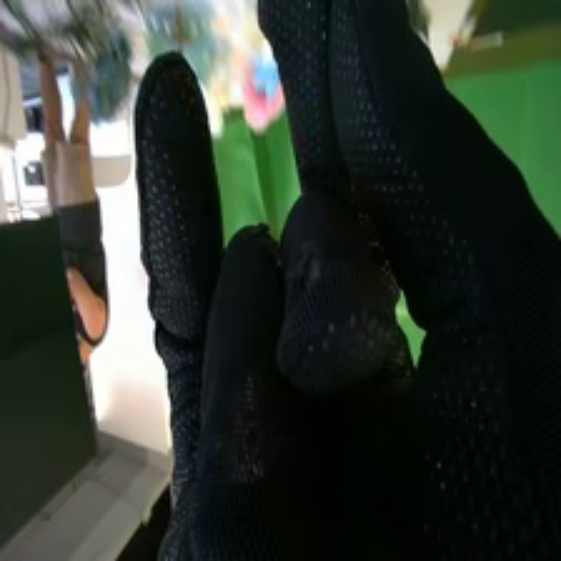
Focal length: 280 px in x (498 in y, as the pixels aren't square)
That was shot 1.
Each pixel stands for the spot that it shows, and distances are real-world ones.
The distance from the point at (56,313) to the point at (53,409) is 127 millimeters.
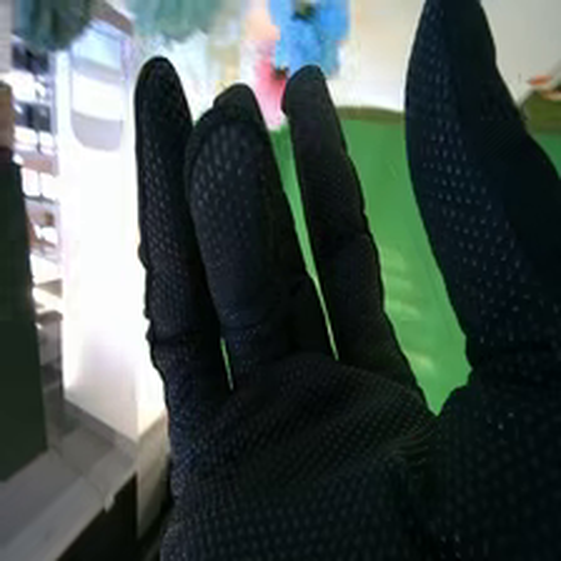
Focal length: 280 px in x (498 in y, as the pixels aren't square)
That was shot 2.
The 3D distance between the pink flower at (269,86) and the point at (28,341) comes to 682 millimeters.
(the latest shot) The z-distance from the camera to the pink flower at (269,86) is 216 millimeters.
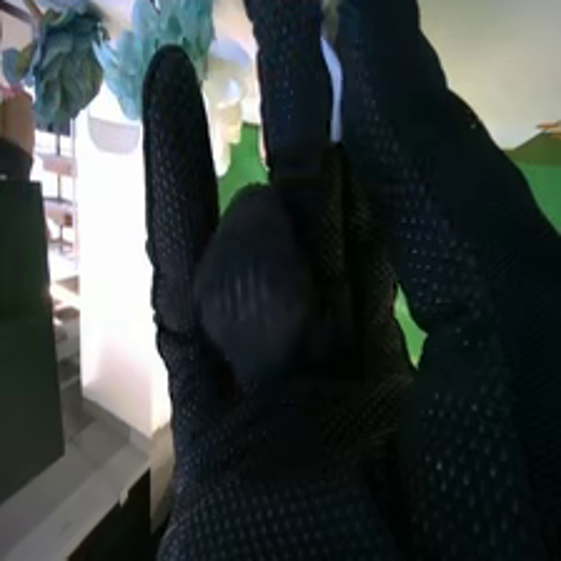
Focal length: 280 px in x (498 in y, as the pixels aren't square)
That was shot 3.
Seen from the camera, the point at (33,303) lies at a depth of 600 millimeters.
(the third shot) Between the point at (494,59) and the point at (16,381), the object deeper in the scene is the point at (16,381).
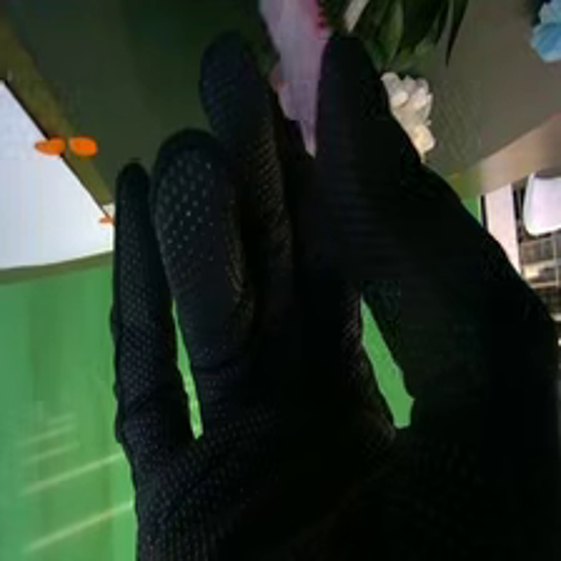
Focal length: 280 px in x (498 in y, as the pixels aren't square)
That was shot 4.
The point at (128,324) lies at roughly 106 millimeters from the camera.
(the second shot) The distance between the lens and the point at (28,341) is 604 millimeters.
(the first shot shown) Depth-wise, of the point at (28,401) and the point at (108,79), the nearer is the point at (108,79).
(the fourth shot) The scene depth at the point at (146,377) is 106 millimeters.
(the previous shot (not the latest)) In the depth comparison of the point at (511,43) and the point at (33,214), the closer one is the point at (511,43).
